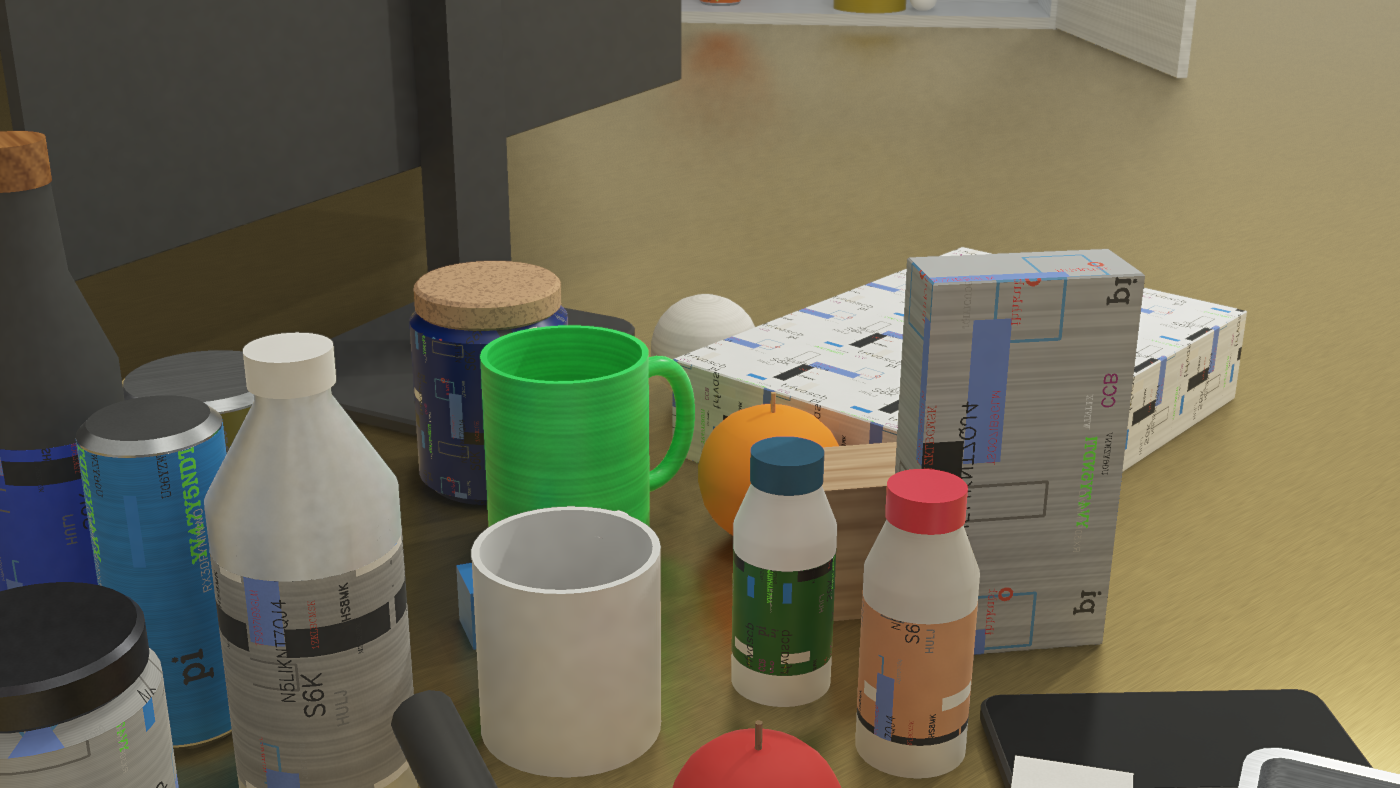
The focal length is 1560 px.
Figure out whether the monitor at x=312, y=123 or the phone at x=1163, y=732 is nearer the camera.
Looks like the phone.

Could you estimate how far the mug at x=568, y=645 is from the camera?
58.5 centimeters from the camera.

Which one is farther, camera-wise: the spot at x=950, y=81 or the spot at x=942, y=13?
That's the spot at x=942, y=13.

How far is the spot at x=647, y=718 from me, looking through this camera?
Looks like 61.8 centimeters.

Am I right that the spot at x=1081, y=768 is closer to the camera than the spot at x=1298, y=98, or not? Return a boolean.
True

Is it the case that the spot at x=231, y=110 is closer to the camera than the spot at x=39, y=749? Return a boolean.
False

